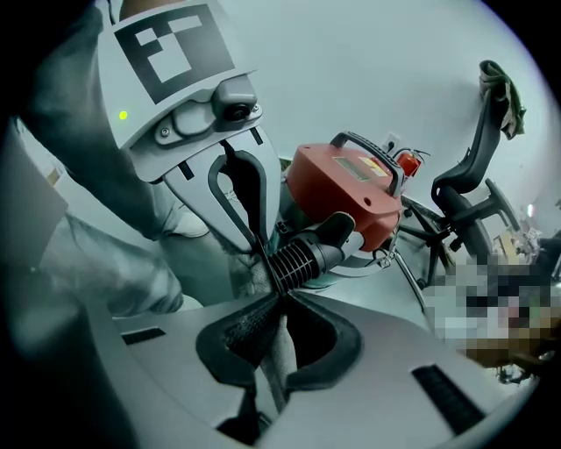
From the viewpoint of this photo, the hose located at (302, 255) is 14.8 cm away.
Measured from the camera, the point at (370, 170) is 20.8 cm away.
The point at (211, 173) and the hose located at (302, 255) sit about 12.2 cm from each other.
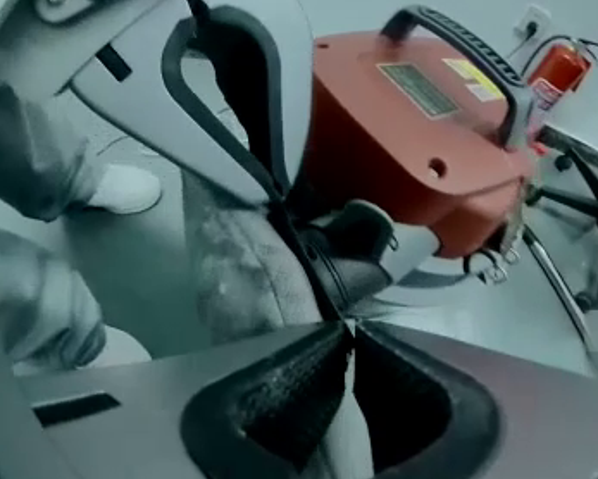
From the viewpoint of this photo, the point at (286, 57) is 9.4 cm away.
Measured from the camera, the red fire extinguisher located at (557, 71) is 42.2 cm away.
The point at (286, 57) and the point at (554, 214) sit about 106.0 cm from each other.
